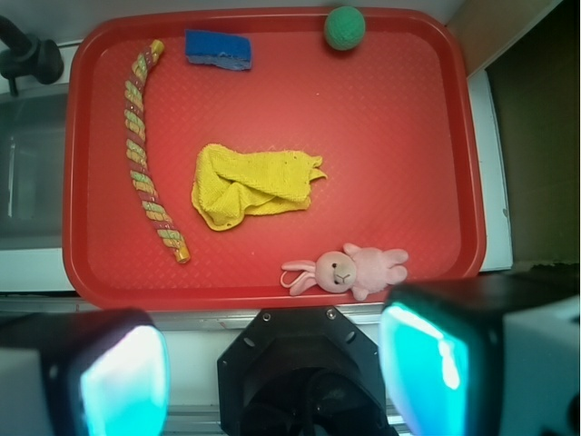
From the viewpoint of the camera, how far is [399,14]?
0.976 feet

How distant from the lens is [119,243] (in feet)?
0.916

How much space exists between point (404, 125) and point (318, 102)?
0.297 feet

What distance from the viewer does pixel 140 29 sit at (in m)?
0.292

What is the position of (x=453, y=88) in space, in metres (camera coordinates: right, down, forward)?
(0.183, -0.138, 0.296)

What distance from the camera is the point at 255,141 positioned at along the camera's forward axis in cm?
29.2

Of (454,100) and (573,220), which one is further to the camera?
(454,100)

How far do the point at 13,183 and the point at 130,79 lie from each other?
16.1 cm

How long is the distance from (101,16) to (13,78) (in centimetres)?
11.2

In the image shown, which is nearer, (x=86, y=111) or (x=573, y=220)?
(x=573, y=220)

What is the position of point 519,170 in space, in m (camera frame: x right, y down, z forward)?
(0.246, -0.052, 0.284)

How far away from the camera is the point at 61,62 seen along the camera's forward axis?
0.288 m

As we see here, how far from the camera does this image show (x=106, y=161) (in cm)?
28.6

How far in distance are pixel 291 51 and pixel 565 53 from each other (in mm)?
248

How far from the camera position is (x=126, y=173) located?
28.6cm

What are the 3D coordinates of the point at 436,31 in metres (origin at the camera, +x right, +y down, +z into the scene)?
(0.171, -0.204, 0.301)

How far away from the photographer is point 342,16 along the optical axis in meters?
0.277

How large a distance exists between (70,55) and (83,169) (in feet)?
0.425

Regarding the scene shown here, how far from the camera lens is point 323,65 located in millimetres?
302

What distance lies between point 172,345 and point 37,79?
304mm
